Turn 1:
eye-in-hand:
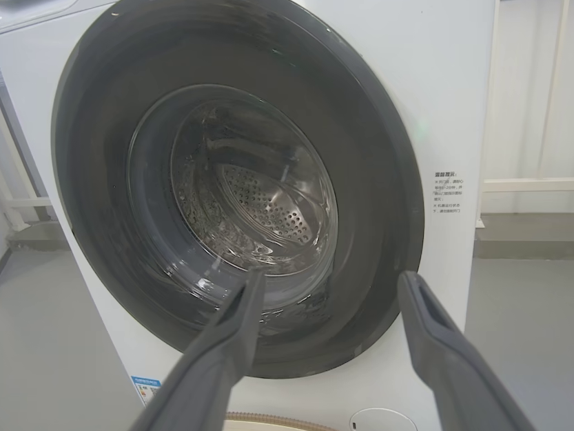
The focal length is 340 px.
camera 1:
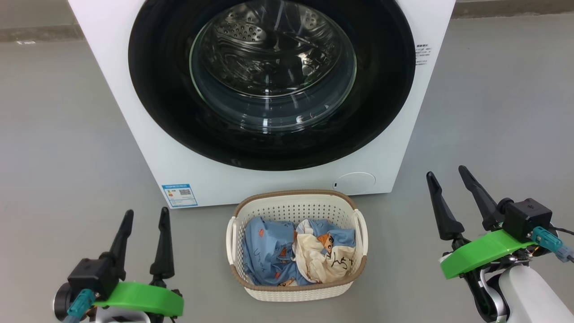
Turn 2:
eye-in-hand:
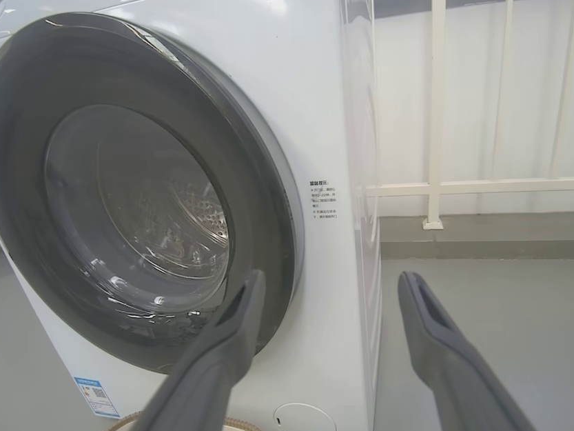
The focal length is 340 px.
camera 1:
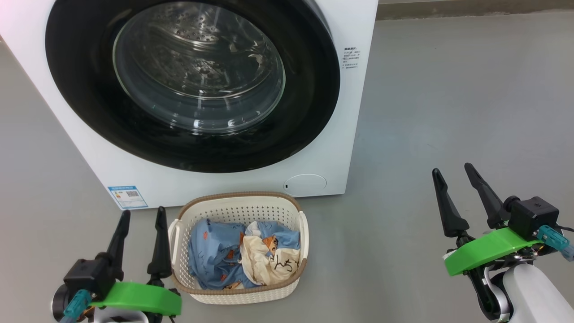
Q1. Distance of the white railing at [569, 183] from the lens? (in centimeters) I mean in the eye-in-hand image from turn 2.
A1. 107.6 centimetres

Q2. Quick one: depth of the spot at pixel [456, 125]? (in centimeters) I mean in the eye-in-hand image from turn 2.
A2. 121.1 centimetres

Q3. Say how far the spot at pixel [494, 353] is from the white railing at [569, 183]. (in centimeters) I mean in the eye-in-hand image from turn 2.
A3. 74.9 centimetres

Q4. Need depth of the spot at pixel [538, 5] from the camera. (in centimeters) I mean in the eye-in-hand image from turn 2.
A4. 102.1 centimetres

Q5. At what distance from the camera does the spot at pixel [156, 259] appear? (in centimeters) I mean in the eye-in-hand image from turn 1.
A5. 51.5 centimetres

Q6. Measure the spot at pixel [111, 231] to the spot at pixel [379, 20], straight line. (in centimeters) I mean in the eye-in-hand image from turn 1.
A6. 42.5 centimetres

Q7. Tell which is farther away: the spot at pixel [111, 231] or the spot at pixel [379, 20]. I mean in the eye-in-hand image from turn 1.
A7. the spot at pixel [111, 231]

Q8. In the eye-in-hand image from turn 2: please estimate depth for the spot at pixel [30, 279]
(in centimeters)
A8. 55.4 centimetres

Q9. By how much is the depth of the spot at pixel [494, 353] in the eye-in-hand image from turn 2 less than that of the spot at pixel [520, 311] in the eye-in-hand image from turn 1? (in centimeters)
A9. 12.2 centimetres

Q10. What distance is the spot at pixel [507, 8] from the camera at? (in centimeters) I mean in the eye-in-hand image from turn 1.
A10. 105.3 centimetres

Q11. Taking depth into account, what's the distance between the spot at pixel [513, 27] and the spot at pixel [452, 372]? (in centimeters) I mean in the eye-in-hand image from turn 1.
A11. 137.3 centimetres

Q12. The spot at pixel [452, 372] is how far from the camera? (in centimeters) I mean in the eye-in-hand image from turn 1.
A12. 6.5 centimetres

